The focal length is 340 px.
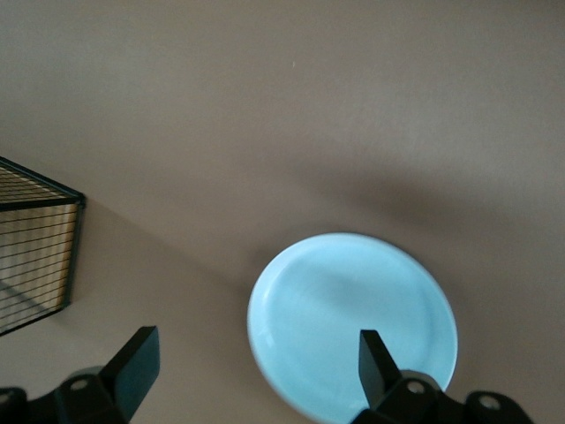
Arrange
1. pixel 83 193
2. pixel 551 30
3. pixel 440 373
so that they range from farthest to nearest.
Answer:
pixel 83 193 > pixel 440 373 > pixel 551 30

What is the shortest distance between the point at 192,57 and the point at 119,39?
9.3 centimetres

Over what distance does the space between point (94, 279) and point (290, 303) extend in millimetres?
260

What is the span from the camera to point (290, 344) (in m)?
0.341

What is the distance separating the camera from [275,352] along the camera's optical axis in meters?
0.342

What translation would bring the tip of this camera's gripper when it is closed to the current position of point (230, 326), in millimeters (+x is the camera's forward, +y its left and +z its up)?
(202, 47, -62)

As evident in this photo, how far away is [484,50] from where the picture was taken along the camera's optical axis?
254 mm

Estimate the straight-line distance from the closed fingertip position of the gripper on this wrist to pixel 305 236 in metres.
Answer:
0.167

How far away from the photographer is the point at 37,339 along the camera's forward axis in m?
0.477

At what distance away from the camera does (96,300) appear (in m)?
0.427

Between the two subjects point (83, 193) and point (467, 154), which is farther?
point (83, 193)

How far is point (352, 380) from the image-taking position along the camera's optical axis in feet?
1.067

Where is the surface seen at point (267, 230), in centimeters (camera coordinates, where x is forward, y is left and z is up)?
(33.5, 1.7, -1.7)

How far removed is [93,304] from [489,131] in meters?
0.470

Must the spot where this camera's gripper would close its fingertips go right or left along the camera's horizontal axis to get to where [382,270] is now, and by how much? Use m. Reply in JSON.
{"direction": "right", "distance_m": 0.097}

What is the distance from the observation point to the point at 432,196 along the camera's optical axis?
28.1cm

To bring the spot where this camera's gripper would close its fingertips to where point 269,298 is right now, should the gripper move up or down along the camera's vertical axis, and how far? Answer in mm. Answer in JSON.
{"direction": "down", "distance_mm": 23}

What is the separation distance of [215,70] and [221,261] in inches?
7.52

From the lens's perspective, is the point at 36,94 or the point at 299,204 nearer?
the point at 299,204

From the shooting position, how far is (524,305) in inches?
10.61

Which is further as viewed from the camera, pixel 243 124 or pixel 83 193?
pixel 83 193

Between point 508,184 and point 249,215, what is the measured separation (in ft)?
0.730

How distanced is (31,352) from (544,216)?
2.086 feet

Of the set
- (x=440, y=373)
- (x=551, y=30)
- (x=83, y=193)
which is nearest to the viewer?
(x=551, y=30)

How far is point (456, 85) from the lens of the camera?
0.864 feet

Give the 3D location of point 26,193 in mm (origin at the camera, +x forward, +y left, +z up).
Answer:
(376, 287, 23)

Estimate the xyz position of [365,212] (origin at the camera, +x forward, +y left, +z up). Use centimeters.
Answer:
(30.1, -7.1, 0.1)
